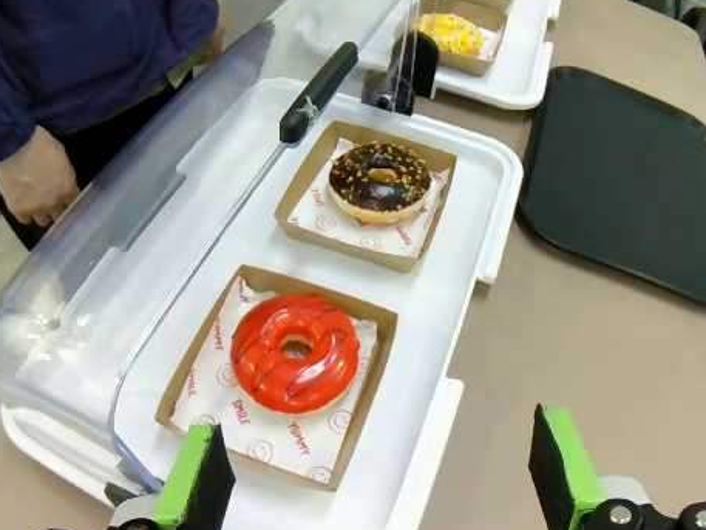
Measured in 3D, the distance from the spot at 353,431 to the spot at 391,203 is 21cm.
The camera's distance to the spot at 532,17 comes out to 79cm.
The actual distance between the spot at 351,353 and the spot at 436,487 is close to 11cm.
The vector from the spot at 532,17 to the spot at 516,241 has a length of 48cm.
